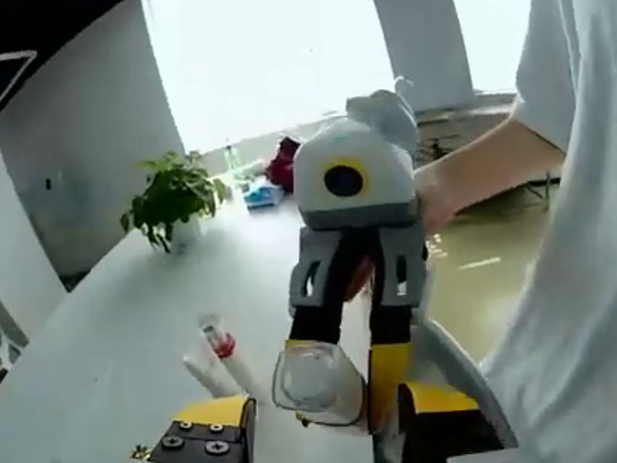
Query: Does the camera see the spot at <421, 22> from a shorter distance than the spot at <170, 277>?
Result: No.
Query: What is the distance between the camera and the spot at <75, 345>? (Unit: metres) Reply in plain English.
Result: It's 0.69 m away.
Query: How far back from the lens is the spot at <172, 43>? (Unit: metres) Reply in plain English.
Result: 2.04 m or so.
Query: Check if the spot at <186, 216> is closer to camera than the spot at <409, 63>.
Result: Yes.
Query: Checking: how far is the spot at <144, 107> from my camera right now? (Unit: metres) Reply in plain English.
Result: Roughly 2.24 m.
